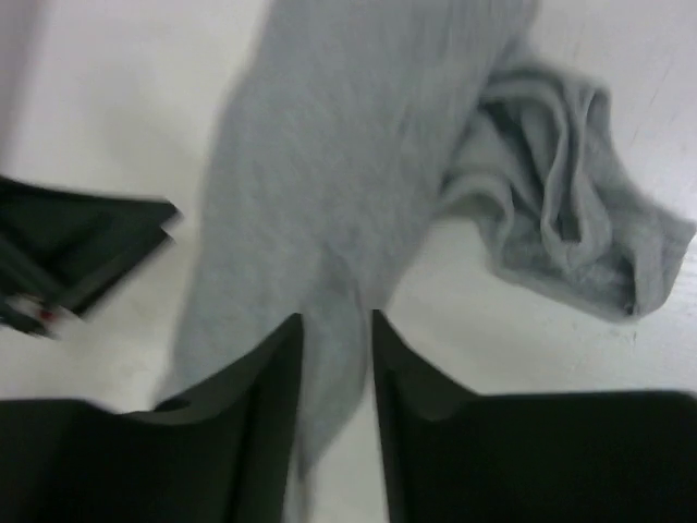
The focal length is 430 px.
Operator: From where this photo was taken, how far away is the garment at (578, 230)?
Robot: 0.180 m
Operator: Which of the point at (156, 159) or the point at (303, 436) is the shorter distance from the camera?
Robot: The point at (303, 436)
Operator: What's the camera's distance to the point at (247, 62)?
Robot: 0.298 m
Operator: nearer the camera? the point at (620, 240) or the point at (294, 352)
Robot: The point at (294, 352)
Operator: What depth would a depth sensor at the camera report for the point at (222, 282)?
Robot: 0.285 m
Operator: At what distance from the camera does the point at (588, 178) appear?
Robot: 0.179 m
